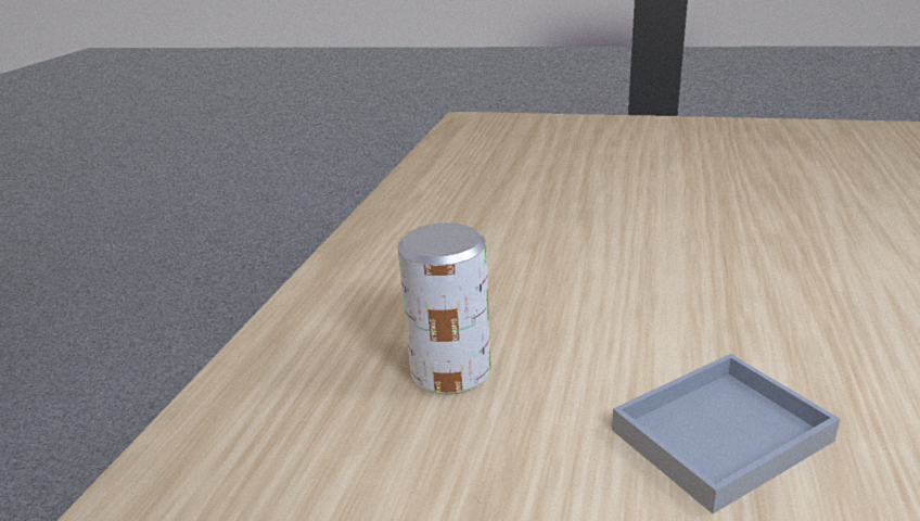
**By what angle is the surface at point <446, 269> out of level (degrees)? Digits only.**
89

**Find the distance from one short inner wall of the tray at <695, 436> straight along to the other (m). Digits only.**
0.111

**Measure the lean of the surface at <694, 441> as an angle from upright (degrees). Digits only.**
90

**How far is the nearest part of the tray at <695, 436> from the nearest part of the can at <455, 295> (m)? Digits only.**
0.108

